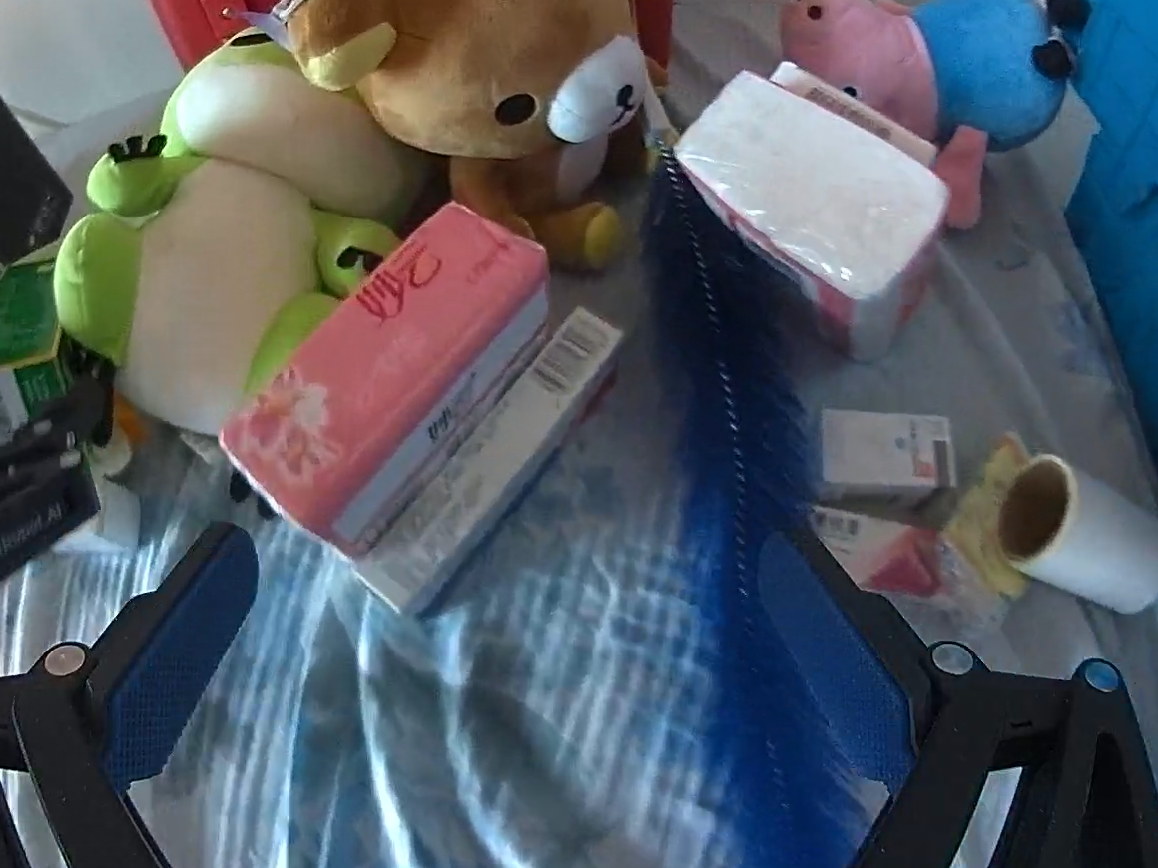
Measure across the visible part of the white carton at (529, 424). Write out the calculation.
True span ≈ 12.4 cm
Edges: (379, 597), (615, 327)
Span in the image = √((615 − 379)² + (597 − 327)²) = 359 px
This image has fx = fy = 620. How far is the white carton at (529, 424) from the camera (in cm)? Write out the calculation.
Depth = focal length × true span / span in the image = 620 × 12.4 / 359 = 21.4 cm
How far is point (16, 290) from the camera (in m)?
0.209
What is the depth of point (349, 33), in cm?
17.0
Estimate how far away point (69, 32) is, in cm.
38.6
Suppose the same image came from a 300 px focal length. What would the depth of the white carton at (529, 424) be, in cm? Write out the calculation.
Depth = focal length × true span / span in the image = 300 × 12.4 / 359 = 10.4 cm
